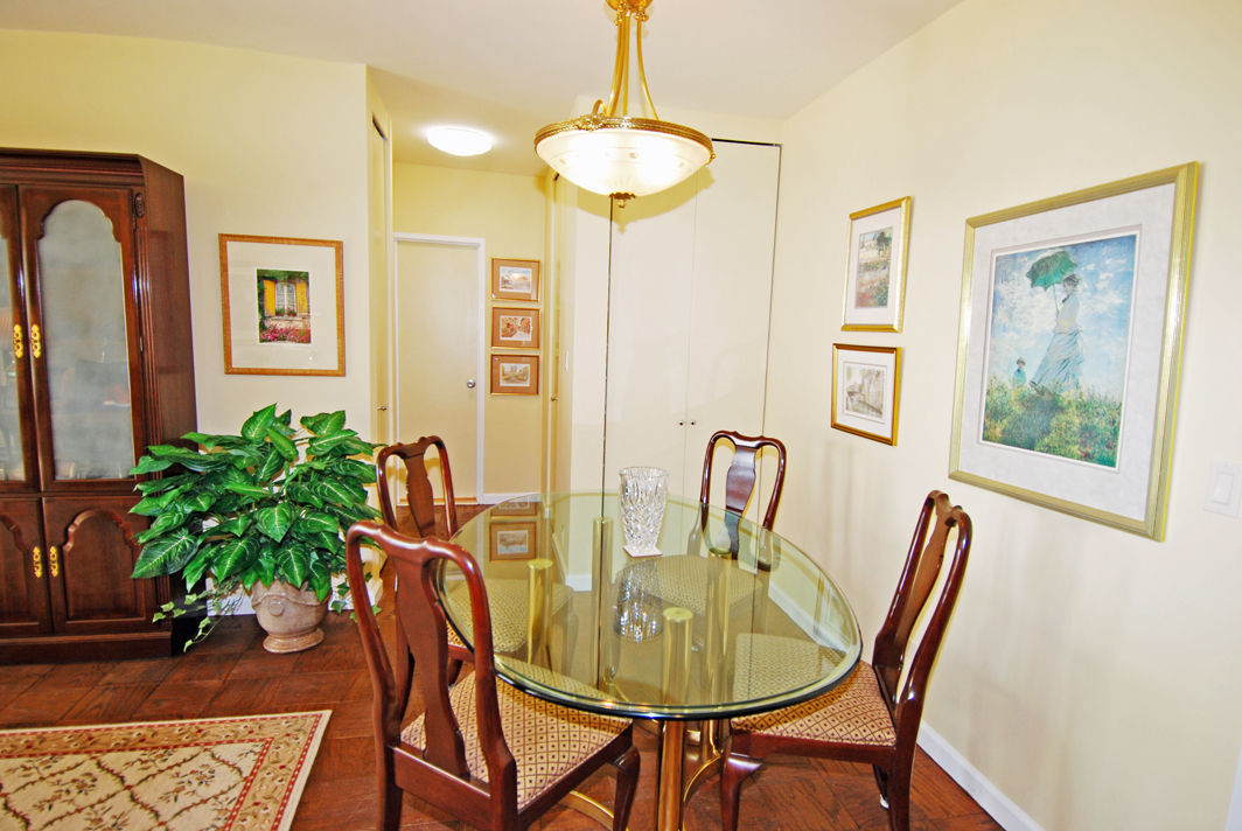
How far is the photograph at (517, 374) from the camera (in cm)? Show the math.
Edge pixels: (490, 374), (538, 374)
True size ≈ 37.6 cm
Apparent size = 538 - 490 = 48 px
Focal length ≈ 620 px
Depth = focal length × true size / apparent size = 620 × 37.6 / 48 = 485.7 cm
